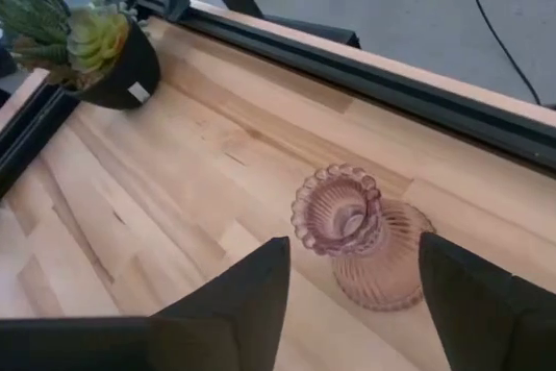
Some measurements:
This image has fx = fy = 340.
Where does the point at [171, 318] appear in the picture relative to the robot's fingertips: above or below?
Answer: below
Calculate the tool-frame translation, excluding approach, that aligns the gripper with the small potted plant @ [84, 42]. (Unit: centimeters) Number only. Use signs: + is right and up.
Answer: (-24.4, 7.6)
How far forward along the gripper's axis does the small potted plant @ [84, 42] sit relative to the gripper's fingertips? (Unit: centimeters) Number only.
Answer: 25.5
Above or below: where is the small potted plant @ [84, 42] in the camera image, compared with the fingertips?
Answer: above
